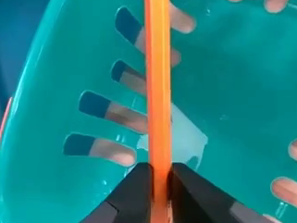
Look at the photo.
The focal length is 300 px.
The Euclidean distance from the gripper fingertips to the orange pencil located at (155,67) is 0.039 meters.
